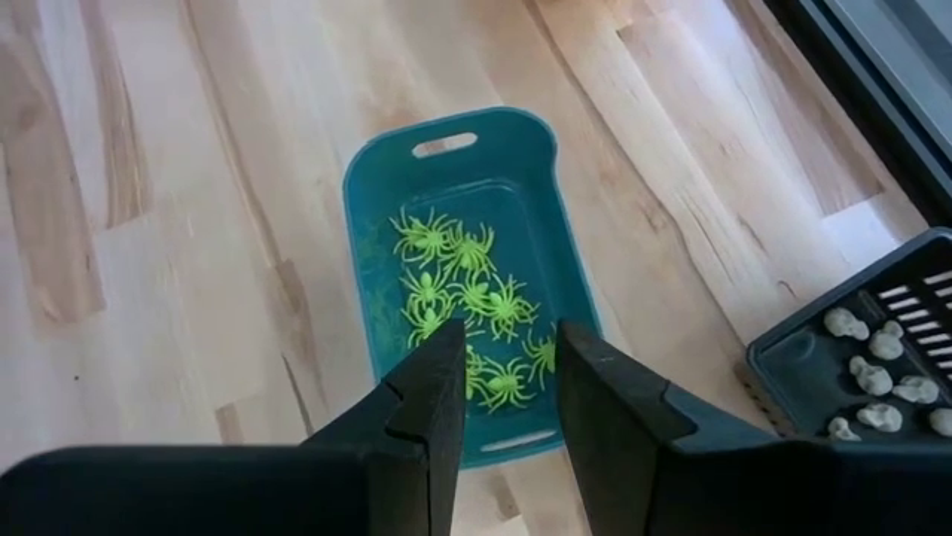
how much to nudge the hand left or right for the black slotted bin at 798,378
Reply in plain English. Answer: Just about 6.2 inches to the right.
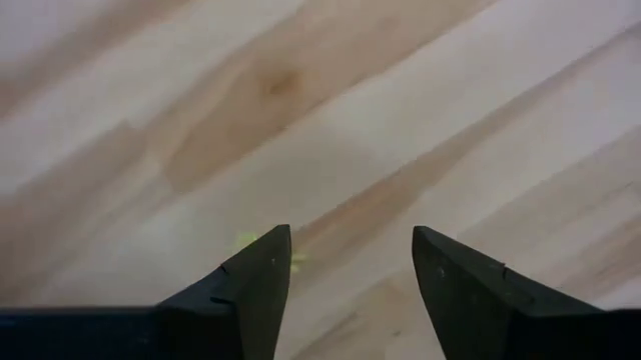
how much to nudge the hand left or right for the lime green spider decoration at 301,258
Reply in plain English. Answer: Just about 0.8 inches to the left.
